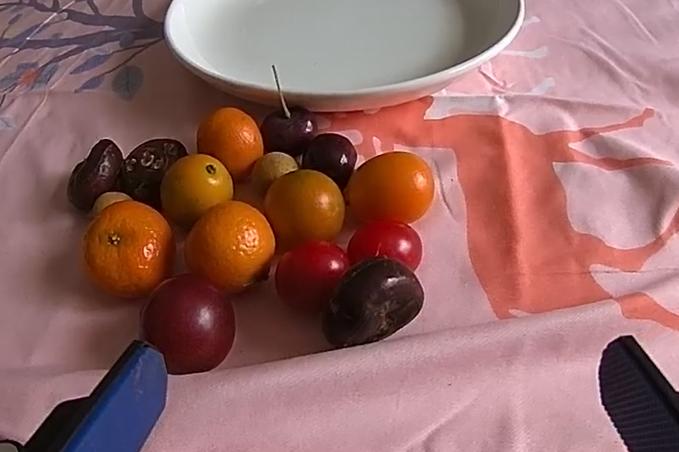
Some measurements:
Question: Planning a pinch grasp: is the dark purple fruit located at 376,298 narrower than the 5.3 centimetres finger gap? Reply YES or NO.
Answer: YES

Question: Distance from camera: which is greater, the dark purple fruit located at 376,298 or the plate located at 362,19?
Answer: the plate

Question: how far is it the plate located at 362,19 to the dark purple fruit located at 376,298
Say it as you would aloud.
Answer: twenty-five centimetres

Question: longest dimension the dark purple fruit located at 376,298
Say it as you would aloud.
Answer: four centimetres

